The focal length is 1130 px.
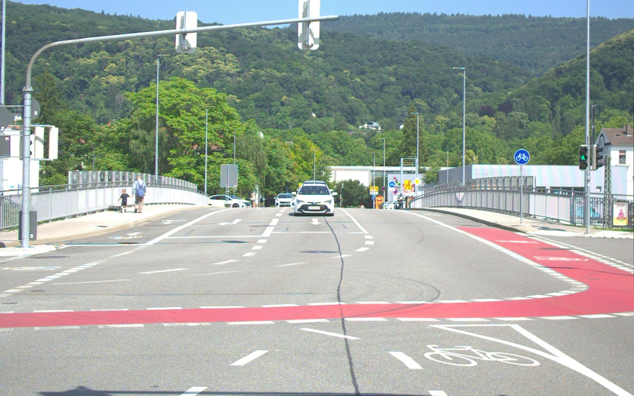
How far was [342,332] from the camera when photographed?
1213cm

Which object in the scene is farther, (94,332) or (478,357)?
(94,332)

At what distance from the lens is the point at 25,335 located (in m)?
11.8

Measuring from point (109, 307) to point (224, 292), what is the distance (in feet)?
8.08

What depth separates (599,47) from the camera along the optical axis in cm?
4221

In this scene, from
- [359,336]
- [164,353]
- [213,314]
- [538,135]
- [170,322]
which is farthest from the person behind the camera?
[538,135]

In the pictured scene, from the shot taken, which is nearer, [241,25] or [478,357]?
[478,357]

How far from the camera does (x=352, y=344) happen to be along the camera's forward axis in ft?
36.7

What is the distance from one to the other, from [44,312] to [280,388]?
620 centimetres

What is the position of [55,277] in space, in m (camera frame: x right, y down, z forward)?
(-4.49, 1.42, 19.54)

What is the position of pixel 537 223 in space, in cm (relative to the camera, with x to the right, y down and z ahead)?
(862, 114, 4375)

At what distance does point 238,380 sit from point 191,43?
20.6 m

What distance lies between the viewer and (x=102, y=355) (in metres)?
10.3

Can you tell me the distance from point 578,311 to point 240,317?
4.85m

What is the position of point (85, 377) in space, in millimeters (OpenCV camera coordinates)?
(-1859, 1473, 9165)

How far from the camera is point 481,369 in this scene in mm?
9897

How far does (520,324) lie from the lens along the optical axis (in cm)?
1352

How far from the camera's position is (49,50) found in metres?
28.7

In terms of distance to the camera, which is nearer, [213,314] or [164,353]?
[164,353]

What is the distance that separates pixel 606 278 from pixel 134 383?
48.7ft

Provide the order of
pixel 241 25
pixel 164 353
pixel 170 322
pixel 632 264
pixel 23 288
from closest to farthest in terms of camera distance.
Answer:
pixel 164 353, pixel 170 322, pixel 23 288, pixel 632 264, pixel 241 25

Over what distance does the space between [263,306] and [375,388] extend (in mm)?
6210

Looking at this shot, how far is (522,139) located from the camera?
144 ft
